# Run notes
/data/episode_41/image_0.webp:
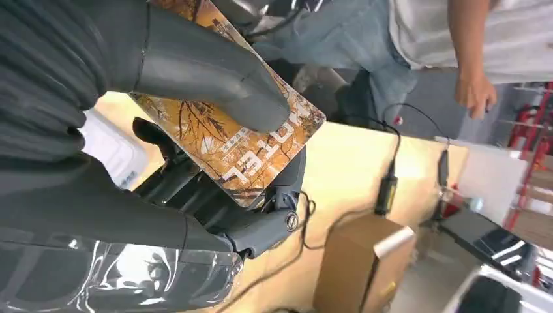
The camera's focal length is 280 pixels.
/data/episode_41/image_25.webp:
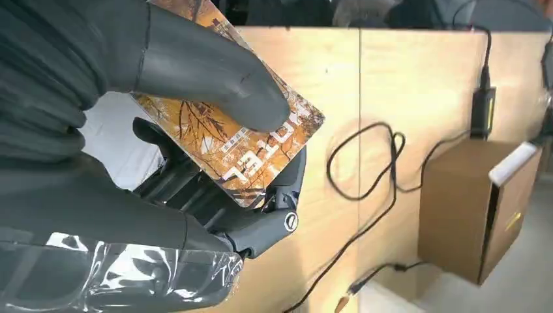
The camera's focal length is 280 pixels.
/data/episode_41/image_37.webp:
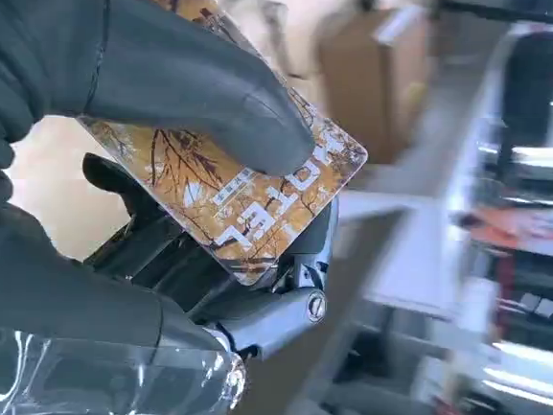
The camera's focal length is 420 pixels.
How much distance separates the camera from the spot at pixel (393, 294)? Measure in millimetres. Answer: approximately 606 mm
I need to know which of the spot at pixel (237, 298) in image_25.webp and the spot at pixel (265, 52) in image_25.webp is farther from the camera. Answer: the spot at pixel (237, 298) in image_25.webp
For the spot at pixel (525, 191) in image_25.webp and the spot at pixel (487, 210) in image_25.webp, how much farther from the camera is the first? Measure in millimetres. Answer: approximately 82 mm
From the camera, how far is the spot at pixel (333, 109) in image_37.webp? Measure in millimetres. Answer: approximately 719 mm
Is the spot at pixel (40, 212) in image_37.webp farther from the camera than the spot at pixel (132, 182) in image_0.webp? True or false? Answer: true
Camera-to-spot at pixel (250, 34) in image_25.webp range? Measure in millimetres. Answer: approximately 285 mm
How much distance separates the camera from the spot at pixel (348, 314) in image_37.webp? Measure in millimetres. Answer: approximately 299 mm
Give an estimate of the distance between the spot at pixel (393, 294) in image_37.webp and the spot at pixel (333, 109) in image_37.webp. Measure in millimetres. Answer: approximately 329 mm
